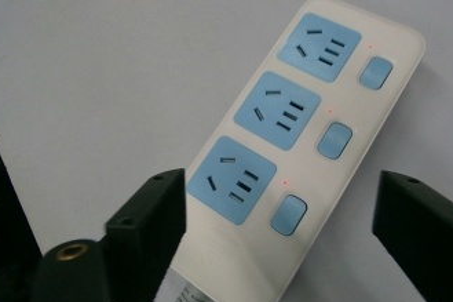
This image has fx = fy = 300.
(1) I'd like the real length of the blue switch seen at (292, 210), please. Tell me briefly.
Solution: The overall length of the blue switch seen at (292, 210) works out to 1.8 cm.
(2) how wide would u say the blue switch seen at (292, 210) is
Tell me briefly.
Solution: Side to side, the width of the blue switch seen at (292, 210) is about 1.1 cm.
